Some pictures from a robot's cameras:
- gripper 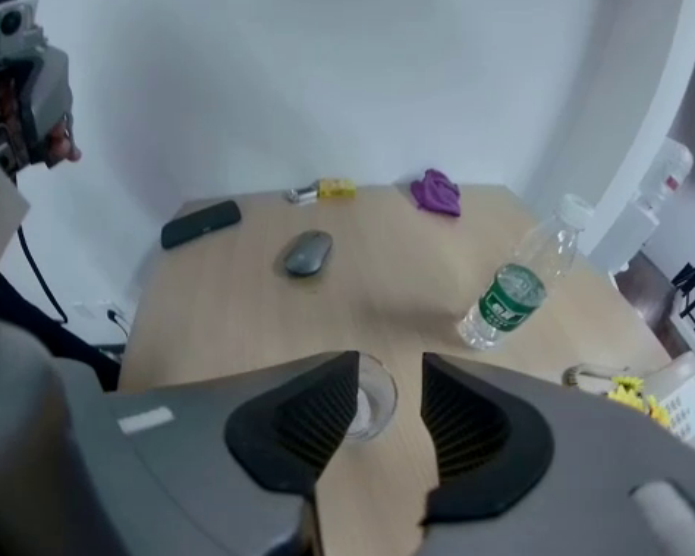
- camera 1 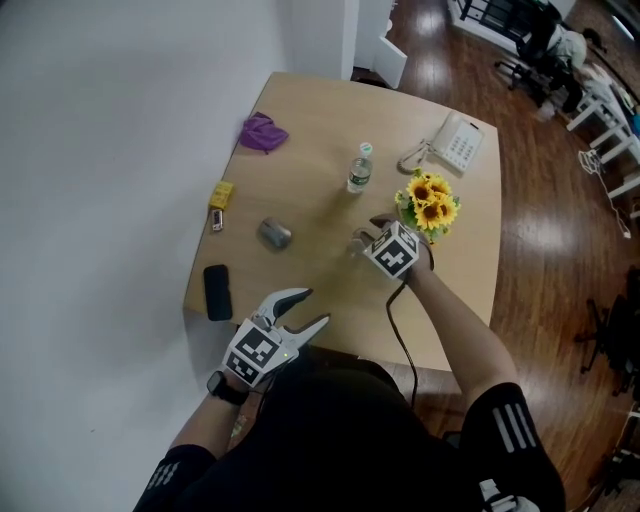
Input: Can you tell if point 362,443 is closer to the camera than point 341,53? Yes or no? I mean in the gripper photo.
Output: yes
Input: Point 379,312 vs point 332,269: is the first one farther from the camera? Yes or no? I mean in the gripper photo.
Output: no
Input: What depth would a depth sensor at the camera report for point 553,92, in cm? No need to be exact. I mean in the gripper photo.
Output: 36 centimeters.
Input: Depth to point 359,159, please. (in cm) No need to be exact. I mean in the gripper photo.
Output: Depth: 51 centimeters.
